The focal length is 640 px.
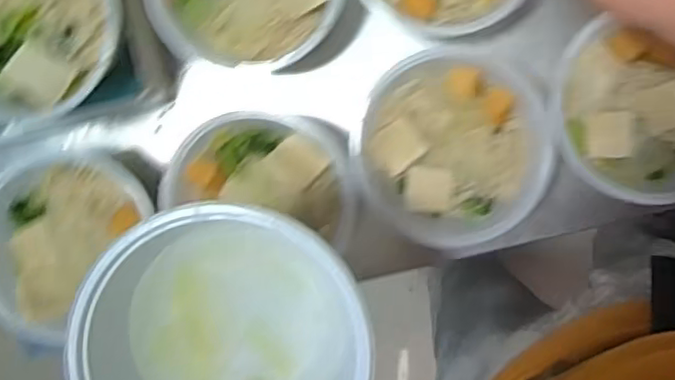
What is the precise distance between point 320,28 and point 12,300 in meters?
0.39

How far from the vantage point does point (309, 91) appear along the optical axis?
990 millimetres

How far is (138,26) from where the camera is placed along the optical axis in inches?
23.34

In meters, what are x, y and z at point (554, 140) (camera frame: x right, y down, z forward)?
(0.184, -0.042, 0.527)

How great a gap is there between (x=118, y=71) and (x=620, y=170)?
0.45m

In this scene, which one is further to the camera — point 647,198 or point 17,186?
point 17,186

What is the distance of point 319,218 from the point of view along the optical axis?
1.929 feet

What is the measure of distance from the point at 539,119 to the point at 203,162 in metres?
0.29

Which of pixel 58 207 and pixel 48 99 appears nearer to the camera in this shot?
pixel 48 99

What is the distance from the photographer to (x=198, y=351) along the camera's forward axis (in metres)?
0.48

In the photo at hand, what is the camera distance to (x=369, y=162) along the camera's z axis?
0.56m

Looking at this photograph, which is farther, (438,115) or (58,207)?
(58,207)

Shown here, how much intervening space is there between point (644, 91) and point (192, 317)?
40.3 cm

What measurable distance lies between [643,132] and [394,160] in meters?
0.21

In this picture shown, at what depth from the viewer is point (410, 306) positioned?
4.574 ft

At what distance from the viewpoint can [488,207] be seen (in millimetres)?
559

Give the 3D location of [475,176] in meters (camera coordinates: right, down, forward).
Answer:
(0.123, -0.013, 0.560)

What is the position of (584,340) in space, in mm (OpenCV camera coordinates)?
(175, 105, 447)

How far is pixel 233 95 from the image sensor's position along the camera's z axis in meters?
0.95

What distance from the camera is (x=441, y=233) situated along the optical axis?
581 mm

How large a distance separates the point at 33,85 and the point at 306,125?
8.86 inches
